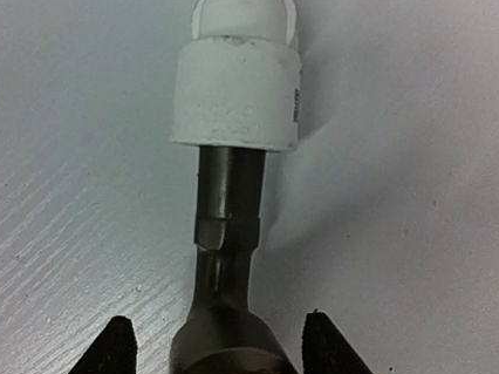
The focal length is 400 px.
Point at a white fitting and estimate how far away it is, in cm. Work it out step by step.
Position in the image: (240, 63)
Edge pixels: (179, 56), (300, 65)
Apparent size = √((300 − 179)² + (65 − 56)²) = 121 px
Physical size ≈ 3.6 cm
Depth = focal length × physical size / apparent size = 400 × 3.6 / 121 = 11.9 cm
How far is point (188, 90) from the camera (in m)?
0.115
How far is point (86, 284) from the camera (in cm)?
14.0
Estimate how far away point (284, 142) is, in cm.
11.2
